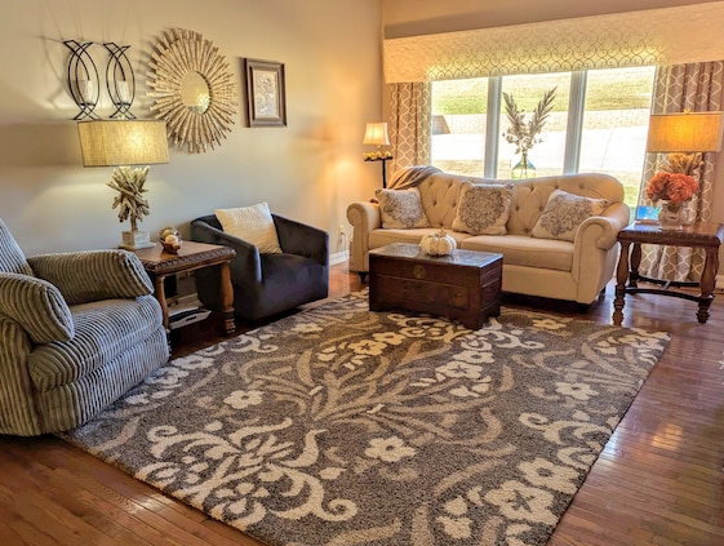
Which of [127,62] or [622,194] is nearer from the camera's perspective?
[127,62]

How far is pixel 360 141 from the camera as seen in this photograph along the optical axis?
19.8 feet

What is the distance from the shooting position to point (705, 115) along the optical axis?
3.83m

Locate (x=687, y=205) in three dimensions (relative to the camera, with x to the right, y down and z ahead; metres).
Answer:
(2.67, -0.55, 4.73)

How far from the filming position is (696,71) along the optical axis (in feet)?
15.1

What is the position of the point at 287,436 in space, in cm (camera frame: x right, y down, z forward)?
(-33, 71, 246)

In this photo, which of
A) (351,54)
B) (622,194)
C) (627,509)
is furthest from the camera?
(351,54)

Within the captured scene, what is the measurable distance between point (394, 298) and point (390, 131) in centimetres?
283

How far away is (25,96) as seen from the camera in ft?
10.7

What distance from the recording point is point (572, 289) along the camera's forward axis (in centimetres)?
408

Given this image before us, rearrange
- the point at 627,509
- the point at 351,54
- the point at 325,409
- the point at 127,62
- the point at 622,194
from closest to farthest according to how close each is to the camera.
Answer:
the point at 627,509 → the point at 325,409 → the point at 127,62 → the point at 622,194 → the point at 351,54

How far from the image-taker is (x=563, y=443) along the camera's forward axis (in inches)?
94.9

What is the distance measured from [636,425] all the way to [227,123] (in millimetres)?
3527

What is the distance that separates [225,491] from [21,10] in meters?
2.90

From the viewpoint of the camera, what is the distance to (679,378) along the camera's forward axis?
3.04 meters

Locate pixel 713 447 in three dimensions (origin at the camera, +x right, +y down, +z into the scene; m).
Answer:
(1.46, 0.73, 2.39)

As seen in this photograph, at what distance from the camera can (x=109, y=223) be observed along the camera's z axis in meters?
3.79

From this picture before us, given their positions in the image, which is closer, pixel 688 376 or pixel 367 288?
pixel 688 376

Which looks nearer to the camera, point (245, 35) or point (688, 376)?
point (688, 376)

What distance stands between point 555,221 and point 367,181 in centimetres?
243

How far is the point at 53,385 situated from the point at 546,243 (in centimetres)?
336

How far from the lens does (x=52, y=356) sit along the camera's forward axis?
236cm

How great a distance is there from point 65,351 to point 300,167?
10.6 feet
